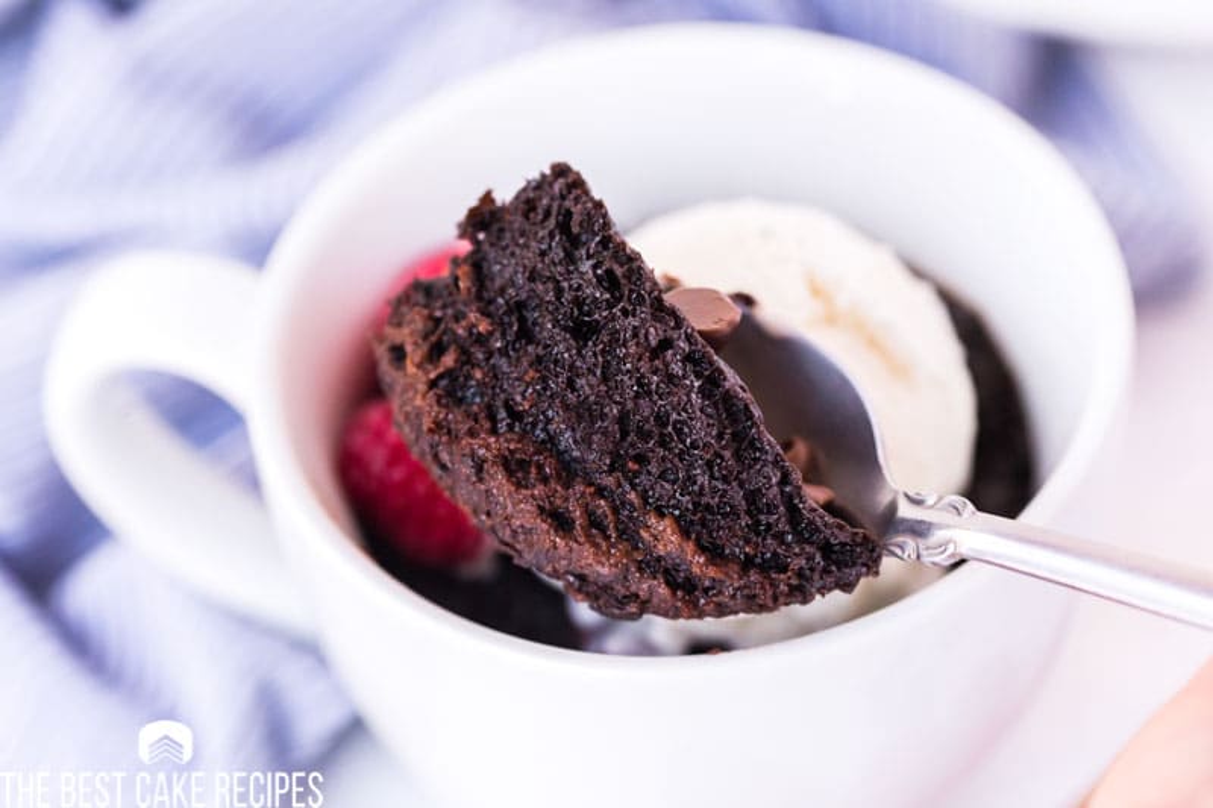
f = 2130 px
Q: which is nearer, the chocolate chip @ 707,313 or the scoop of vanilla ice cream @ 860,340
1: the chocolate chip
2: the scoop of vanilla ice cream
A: 1
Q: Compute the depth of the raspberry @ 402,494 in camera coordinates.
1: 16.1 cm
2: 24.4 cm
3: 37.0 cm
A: 2
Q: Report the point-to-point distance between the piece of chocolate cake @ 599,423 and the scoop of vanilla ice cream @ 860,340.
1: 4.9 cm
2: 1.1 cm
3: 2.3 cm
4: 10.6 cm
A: 1
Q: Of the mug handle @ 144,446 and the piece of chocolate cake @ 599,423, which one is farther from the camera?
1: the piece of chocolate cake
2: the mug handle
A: 2
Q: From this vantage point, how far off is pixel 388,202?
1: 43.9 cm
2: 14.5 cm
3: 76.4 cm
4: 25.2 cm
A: 4
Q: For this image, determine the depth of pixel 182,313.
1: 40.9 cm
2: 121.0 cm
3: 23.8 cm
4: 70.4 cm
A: 3
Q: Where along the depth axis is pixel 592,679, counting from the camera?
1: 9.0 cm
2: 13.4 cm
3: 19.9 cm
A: 3
